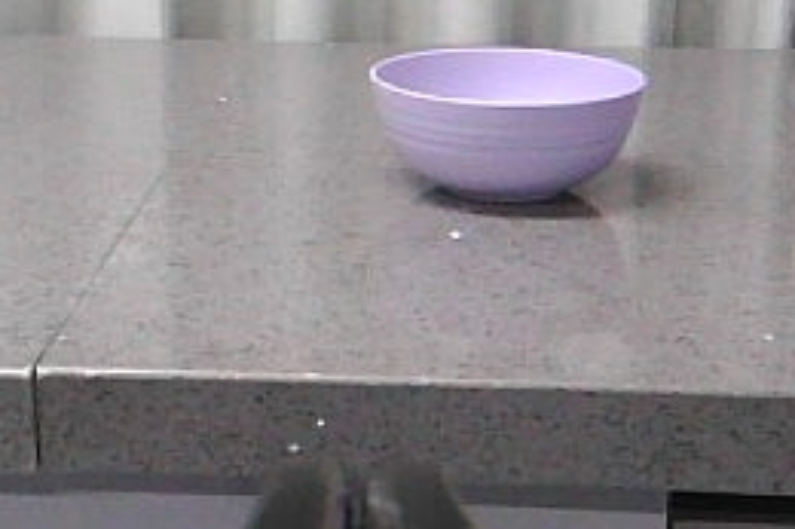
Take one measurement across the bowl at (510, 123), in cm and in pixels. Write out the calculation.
True size ≈ 11.6 cm
Opposite edges: (383, 123), (631, 123)
Size in pixels = 631 - 383 = 248 px
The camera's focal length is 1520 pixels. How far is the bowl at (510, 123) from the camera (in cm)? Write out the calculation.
Depth = focal length * true size / size in pixels = 1520 * 11.6 / 248 = 71.1 cm
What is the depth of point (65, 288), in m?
0.616
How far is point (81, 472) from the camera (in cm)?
55.0
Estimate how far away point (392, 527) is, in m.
0.105
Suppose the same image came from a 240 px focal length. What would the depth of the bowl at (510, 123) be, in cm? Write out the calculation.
Depth = focal length * true size / size in pixels = 240 * 11.6 / 248 = 11.2 cm
